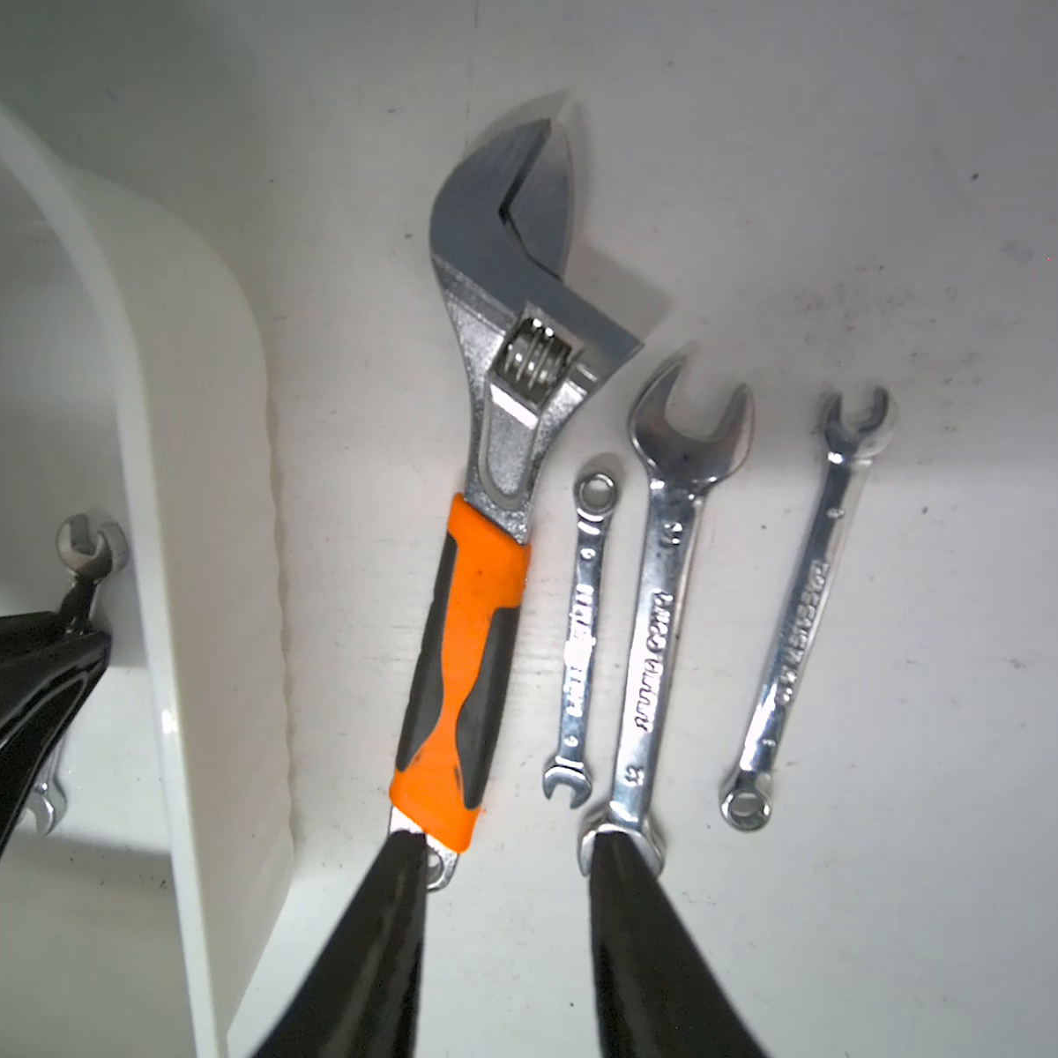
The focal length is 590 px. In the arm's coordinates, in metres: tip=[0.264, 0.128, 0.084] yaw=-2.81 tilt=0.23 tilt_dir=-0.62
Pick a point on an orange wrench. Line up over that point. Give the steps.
Orange wrench: at (470, 643)
Where the gripper would land: (534, 637)
Error right in the picture ≈ -0.015 m
Error up in the picture ≈ 0.005 m
Picture right, in the arm's axes = (cos(yaw), sin(yaw)) = (cos(-2.81), sin(-2.81)) = (-0.946, -0.326)
Picture up, in the arm's axes = (-sin(yaw), cos(yaw)) = (0.326, -0.946)
Move = error right * picture right + error up * picture up = -0.015 * (-0.946, -0.326) + 0.005 * (0.326, -0.946) = (0.016, 0.000) m
Target = tip + move = (0.264, 0.128) + (0.016, 0.000) = (0.280, 0.128) m
Length of the move = sqrt(0.016^2 + 0.000^2) = 0.016 m
Lined up already (within 0.02 m)? 0.016 < 0.02, so yes
